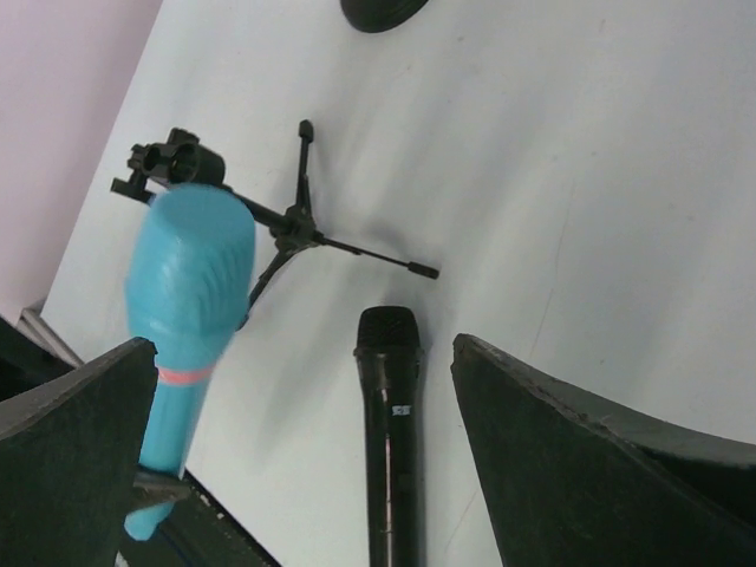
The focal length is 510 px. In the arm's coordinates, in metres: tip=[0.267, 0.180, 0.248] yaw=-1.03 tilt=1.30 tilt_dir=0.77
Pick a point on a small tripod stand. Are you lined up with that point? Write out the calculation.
Small tripod stand: pixel (273, 220)
Spot straight below the gripper: (533, 406)
Error right in the picture ≈ -0.157 m
Error up in the picture ≈ 0.149 m
Picture right, in the arm's axes = (cos(yaw), sin(yaw)) = (cos(-1.03), sin(-1.03)) = (0.515, -0.857)
Picture up, in the arm's axes = (-sin(yaw), cos(yaw)) = (0.857, 0.515)
Move = error right · picture right + error up · picture up = -0.157 · (0.515, -0.857) + 0.149 · (0.857, 0.515) = (0.047, 0.211) m
Target = tip + move = (0.267, 0.180) + (0.047, 0.211) = (0.314, 0.391) m
Length of the move = √(0.047² + 0.211²) = 0.216 m
Lined up (within 0.02 m)? 0.216 ≥ 0.02, so no
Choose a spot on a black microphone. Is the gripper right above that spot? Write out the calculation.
Black microphone: pixel (391, 414)
Spot straight below the gripper: (533, 406)
Error right in the picture ≈ -0.082 m
Error up in the picture ≈ -0.003 m
Picture right, in the arm's axes = (cos(yaw), sin(yaw)) = (cos(-1.03), sin(-1.03)) = (0.515, -0.857)
Picture up, in the arm's axes = (-sin(yaw), cos(yaw)) = (0.857, 0.515)
Move = error right · picture right + error up · picture up = -0.082 · (0.515, -0.857) + (-0.003) · (0.857, 0.515) = (-0.045, 0.069) m
Target = tip + move = (0.267, 0.180) + (-0.045, 0.069) = (0.222, 0.249) m
Length of the move = √((-0.045)² + 0.069²) = 0.082 m
Lined up (within 0.02 m)? 0.082 ≥ 0.02, so no
